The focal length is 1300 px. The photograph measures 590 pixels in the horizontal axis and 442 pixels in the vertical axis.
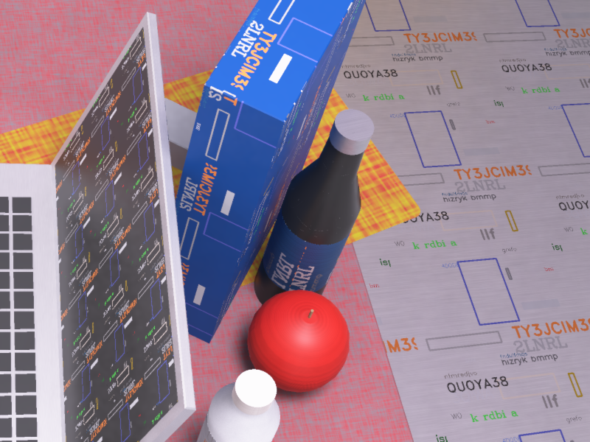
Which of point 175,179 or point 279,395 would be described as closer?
point 279,395

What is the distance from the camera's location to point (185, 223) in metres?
0.977

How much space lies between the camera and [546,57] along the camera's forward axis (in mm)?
2701

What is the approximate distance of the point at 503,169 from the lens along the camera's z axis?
2.497 m

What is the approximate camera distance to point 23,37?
123.7cm

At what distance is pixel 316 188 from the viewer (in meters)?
0.996

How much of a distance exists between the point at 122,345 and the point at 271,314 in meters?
0.156

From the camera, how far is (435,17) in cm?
269.7

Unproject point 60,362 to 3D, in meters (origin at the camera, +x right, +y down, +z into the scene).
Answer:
(-0.187, 0.113, 1.034)

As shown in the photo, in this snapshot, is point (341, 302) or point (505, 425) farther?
point (505, 425)

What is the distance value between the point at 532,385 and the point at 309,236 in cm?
129.7

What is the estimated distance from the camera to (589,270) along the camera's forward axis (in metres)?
2.401

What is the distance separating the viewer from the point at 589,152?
2.574m

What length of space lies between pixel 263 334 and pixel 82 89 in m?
0.330

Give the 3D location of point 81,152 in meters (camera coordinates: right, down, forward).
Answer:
(-0.177, -0.057, 1.078)

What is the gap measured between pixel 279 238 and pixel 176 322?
8.56 inches

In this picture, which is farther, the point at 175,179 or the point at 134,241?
the point at 175,179
